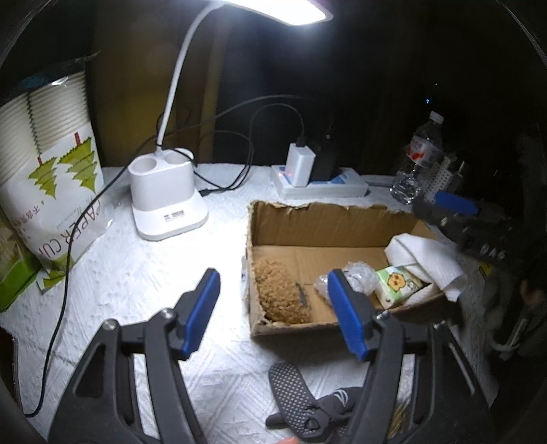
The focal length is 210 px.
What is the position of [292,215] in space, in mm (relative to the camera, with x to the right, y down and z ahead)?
(23, -6, 234)

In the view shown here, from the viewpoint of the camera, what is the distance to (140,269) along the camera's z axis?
0.200 meters

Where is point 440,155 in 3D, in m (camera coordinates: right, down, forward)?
(0.421, -0.163, 0.375)

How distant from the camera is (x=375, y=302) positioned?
0.224 m

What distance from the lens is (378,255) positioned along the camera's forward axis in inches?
11.14

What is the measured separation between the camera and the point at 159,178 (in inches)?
9.17

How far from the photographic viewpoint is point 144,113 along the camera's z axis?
299 mm

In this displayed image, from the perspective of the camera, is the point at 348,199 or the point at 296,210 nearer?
the point at 296,210

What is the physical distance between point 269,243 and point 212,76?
0.358m

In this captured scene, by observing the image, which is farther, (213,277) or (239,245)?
(239,245)

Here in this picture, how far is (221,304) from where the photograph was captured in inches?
7.76

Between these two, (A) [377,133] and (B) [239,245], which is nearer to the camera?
(B) [239,245]

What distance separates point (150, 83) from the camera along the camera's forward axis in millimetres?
270

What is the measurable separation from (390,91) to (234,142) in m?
0.760

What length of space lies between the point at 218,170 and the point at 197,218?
128 millimetres

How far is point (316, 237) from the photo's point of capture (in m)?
0.261

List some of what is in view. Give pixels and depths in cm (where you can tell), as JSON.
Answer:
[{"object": "brown plush", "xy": [280, 293], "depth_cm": 15.0}, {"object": "lamp-lit desk", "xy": [143, 279], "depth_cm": 19.2}, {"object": "grey sock", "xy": [301, 400]}, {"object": "white cloth", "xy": [424, 256], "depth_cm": 20.0}, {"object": "tissue pack", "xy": [398, 283], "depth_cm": 21.6}]

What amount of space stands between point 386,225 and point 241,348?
0.245 meters
